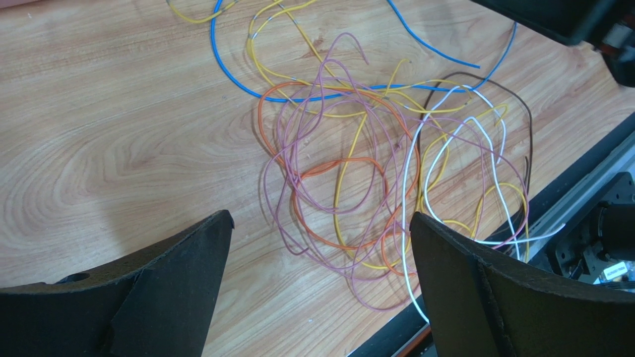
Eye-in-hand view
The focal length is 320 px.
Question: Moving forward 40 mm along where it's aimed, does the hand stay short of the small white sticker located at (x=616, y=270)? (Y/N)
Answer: Y

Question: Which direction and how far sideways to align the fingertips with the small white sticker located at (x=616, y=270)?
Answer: right 351 mm

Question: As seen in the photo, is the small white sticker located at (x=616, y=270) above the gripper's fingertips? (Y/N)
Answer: N

